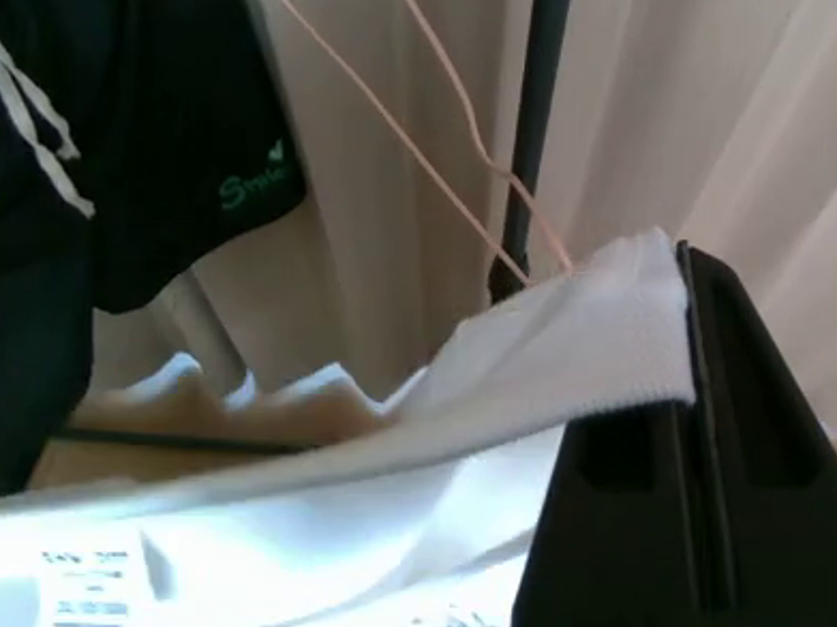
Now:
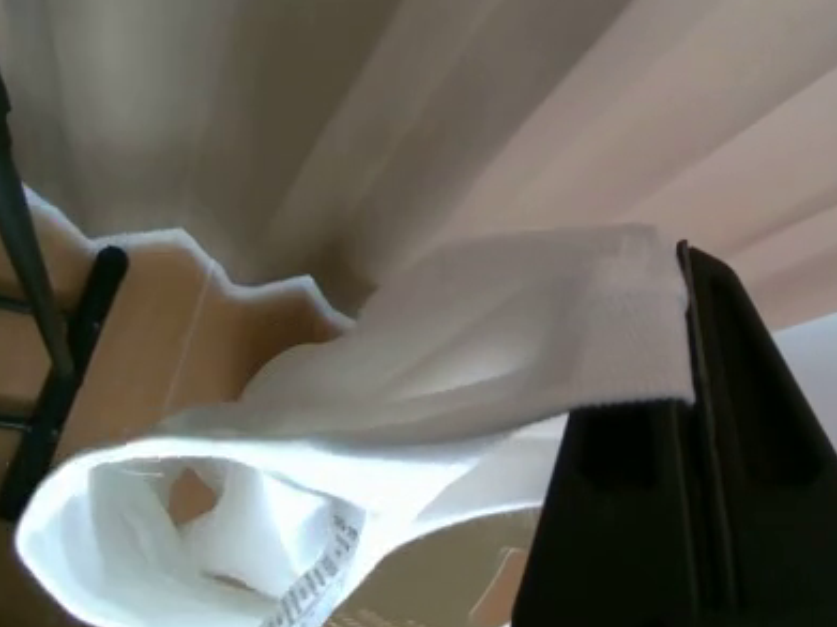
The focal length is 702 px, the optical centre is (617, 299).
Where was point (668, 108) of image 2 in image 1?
out of view
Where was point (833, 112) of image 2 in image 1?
out of view
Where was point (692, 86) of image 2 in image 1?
out of view
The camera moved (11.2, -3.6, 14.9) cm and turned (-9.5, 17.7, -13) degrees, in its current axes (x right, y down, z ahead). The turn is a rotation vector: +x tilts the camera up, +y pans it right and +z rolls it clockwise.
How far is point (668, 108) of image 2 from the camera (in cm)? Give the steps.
Same point in image 1: out of view, so can't triangulate
Depth by eye ≈ 69.6 cm
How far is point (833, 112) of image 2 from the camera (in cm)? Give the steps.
Same point in image 1: out of view, so can't triangulate
Depth by eye ≈ 67.3 cm
